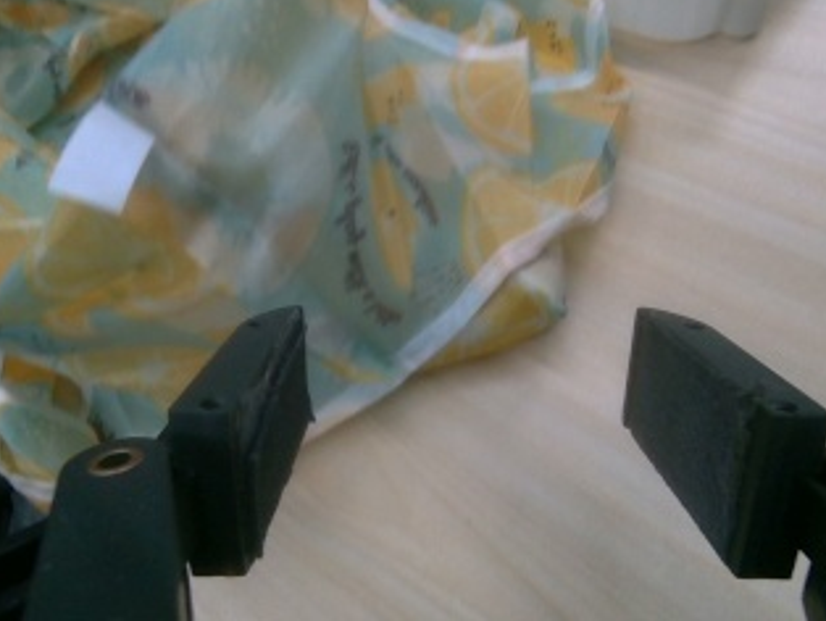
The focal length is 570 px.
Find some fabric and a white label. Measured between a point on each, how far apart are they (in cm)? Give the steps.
Fabric: pixel (382, 124), depth ≈ 17.6 cm
White label: pixel (106, 148), depth ≈ 14.9 cm
Difference across the image ≈ 7.3 cm
Depth difference = 17.6 - 14.9 = 2.7 cm
Distance = √(difference across the image² + depth difference²) = √(7.3² + 2.7²) = 7.8 cm
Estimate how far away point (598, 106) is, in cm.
18.9
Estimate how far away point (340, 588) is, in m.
0.153
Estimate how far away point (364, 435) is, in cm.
17.2
